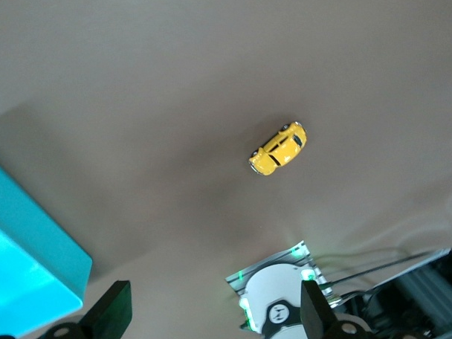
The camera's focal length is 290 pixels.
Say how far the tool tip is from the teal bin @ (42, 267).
It's 39.7 centimetres.

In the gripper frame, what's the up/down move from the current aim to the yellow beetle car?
That's 9.0 centimetres up, gripper frame.

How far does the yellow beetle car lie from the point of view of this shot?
Roughly 47.9 centimetres from the viewpoint.

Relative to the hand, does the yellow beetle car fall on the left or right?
Right!

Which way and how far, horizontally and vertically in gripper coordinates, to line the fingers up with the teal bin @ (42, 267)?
The gripper should go 28.3 centimetres left and 9.7 centimetres down.

